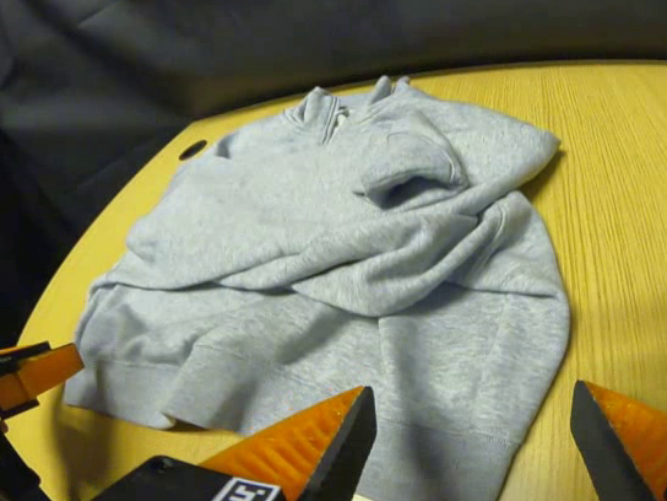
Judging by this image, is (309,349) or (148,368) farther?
(148,368)

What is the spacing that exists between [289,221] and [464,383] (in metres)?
0.183

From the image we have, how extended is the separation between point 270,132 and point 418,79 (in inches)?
8.71

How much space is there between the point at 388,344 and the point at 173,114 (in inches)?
29.14

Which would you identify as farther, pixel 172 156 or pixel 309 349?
pixel 172 156

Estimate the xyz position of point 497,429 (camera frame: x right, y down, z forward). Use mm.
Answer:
(65, 92, 147)

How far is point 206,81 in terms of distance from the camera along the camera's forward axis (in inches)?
24.99

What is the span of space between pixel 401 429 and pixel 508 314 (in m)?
0.087

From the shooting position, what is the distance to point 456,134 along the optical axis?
28.9 centimetres

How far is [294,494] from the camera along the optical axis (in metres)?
0.083

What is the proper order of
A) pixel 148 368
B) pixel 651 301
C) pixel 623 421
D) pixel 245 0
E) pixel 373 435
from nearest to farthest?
pixel 623 421, pixel 373 435, pixel 651 301, pixel 148 368, pixel 245 0

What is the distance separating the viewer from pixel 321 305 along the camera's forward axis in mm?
234

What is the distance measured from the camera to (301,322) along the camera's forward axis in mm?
230

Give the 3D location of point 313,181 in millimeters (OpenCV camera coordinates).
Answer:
(-20, -68, 345)

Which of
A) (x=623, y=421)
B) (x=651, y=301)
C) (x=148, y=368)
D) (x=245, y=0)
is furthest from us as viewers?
(x=245, y=0)

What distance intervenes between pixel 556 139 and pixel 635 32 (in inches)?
11.60

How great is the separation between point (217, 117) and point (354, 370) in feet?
2.167

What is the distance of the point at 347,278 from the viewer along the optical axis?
22.2 cm

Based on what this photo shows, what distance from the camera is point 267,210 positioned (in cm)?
32.0

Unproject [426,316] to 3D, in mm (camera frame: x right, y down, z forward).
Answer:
(50, 42, 211)

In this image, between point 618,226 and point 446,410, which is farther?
point 618,226

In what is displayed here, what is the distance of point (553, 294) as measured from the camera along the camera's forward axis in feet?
0.574

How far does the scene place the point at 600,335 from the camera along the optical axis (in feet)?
0.537
